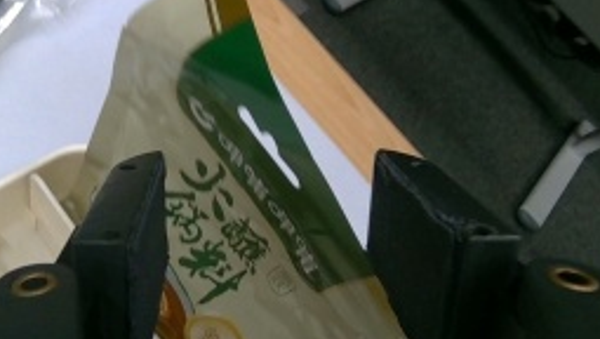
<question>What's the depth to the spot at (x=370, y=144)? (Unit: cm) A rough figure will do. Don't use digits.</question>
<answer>Forty centimetres</answer>
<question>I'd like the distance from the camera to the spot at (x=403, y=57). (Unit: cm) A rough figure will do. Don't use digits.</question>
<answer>One hundred fifty-one centimetres</answer>
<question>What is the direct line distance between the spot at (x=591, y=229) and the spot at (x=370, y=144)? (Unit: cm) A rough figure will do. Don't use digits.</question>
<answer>One hundred forty-four centimetres</answer>
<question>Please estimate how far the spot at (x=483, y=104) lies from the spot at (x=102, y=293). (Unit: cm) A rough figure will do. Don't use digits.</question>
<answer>One hundred sixty-four centimetres</answer>
